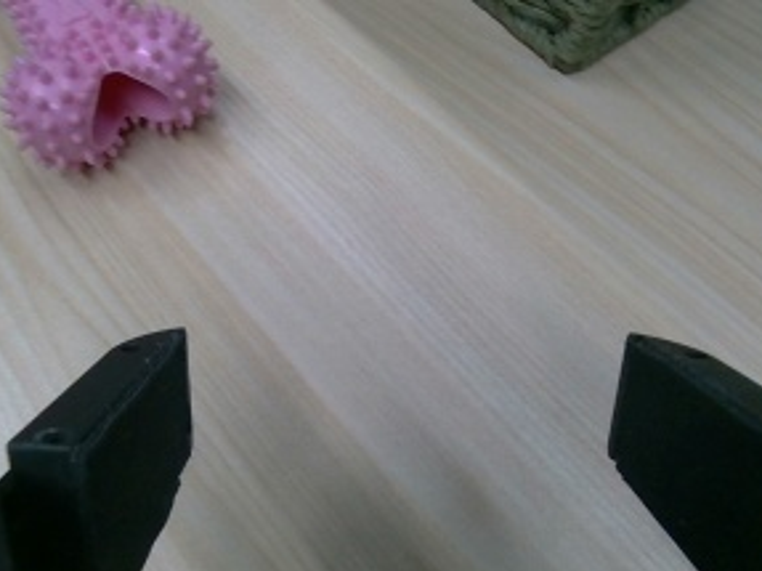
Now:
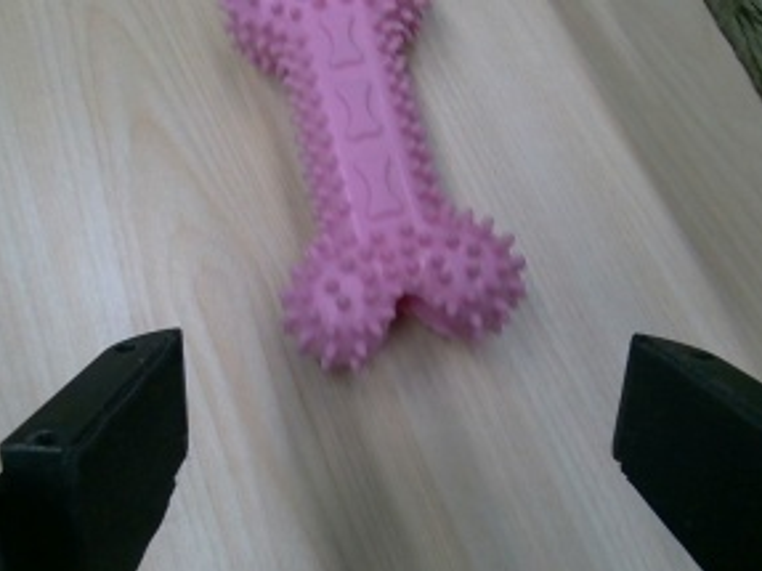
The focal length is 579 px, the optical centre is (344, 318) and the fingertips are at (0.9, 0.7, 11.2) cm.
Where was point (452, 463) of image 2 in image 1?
[205, 228]
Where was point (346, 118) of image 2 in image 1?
out of view
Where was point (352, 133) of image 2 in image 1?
out of view
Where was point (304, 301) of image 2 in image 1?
[16, 94]
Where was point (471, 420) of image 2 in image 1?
[215, 193]
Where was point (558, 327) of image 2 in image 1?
[275, 113]
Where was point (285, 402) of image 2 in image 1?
[41, 220]
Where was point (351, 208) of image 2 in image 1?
[46, 21]
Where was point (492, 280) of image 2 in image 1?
[186, 58]
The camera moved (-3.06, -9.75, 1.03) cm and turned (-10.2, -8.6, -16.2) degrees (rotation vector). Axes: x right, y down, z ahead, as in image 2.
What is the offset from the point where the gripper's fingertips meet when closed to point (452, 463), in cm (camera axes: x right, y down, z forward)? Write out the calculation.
Match in image 1: (205, 228)
Lens distortion: small
Corrected for the turn = (205, 228) rotated by (10.2, 8.6, 16.2) degrees = (335, 98)
Parallax in y = 98 - 463 = -365 px
Pixels from centre = 98 - 318 = -220 px
Depth = (focal length * move down - pixels from centre * move ahead) / parallax = (579 * (-9.75) - (-220) * 1.03) / (-365) = (-5645.25 - (-226.6)) / (-365) = -5418.65 / (-365) = 14.8 cm
Right of the camera = (x - centre x) * depth / focal length = (452 - 344) * 14.8 / 579 = 2.8 cm
Down from the camera = (y - centre y) * depth / focal length = (463 - 318) * 14.8 / 579 = 3.7 cm
Offset = (right, down, depth) - fingertips = (2.8, 3.7, 14.8) - (0.9, 0.7, 11.2) = (1.9, 3.0, 3.6) cm
If I closed now, would that point be between the fingertips? no
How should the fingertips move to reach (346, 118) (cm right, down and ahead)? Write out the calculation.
Match in image 1: out of view, so can't triangulate
Depth ≈ 14.0 cm
Right of the camera = (x - centre x) * depth / focal length = (346 - 344) * 14.0 / 579 = 0.0 cm
Down from the camera = (y - centre y) * depth / focal length = (118 - 318) * 14.0 / 579 = -4.8 cm
Offset = (right, down, depth) - fingertips = (0.0, -4.8, 14.0) - (0.9, 0.7, 11.2) = (-0.9, -5.5, 2.8) cm
If I closed now, would that point be between the fingertips? no
